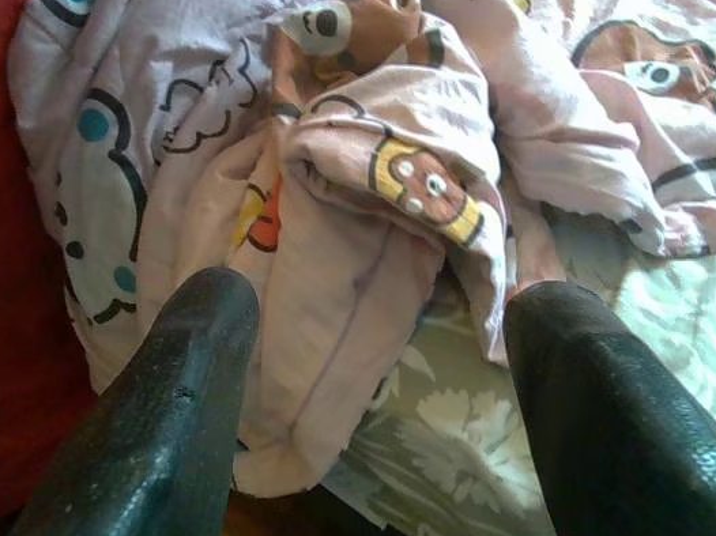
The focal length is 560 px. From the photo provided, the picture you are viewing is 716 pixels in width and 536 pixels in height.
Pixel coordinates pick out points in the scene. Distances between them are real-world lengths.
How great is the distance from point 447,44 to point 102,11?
0.873ft

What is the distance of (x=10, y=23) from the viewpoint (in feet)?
1.32

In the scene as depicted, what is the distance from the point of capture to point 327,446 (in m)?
0.39

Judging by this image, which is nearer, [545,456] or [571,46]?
[545,456]

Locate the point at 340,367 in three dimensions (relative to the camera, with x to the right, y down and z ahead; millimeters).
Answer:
(-12, 70, 381)

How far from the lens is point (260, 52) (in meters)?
0.45

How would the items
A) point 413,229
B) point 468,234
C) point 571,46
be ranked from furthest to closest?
point 571,46 → point 413,229 → point 468,234

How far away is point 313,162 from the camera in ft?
1.11

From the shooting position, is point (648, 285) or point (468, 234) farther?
point (648, 285)

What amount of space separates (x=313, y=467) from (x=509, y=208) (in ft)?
0.80

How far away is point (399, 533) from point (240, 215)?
0.34m

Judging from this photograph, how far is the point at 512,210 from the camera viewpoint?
1.398 feet

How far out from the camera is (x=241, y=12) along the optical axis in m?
0.45

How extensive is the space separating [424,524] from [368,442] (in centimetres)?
10.5

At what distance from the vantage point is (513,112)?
1.296 ft

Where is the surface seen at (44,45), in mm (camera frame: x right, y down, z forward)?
(-244, -173, 420)

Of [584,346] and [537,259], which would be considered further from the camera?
[537,259]

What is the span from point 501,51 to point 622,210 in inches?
5.57

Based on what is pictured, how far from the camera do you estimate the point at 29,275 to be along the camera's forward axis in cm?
53.0

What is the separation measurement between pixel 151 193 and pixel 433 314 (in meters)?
0.23

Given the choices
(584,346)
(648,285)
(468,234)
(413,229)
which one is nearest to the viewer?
(584,346)

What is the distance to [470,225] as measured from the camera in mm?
321

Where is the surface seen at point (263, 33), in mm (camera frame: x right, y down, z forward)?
(-78, -193, 451)
